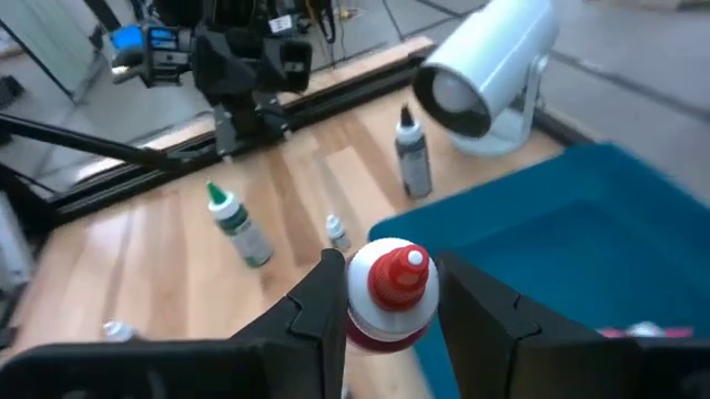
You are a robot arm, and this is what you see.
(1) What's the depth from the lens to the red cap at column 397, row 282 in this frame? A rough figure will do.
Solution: 9 centimetres
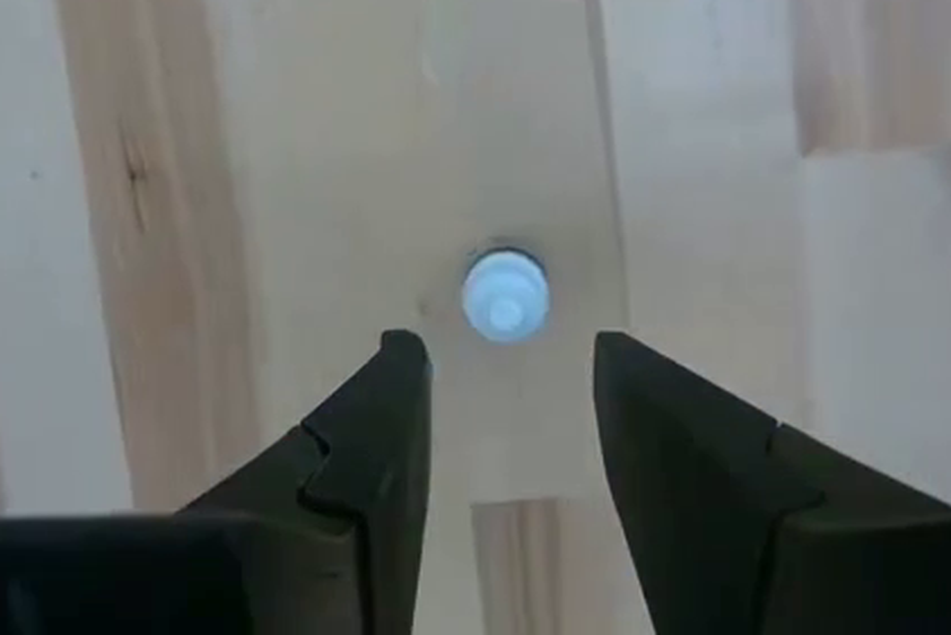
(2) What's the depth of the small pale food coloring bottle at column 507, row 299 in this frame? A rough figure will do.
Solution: 15 centimetres
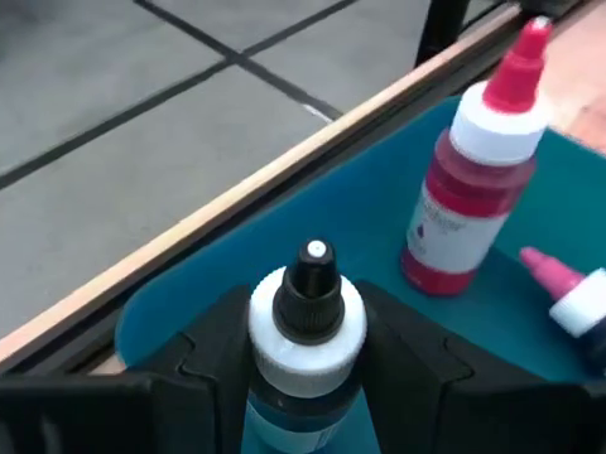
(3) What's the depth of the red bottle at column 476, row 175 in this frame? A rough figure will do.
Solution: 14 centimetres
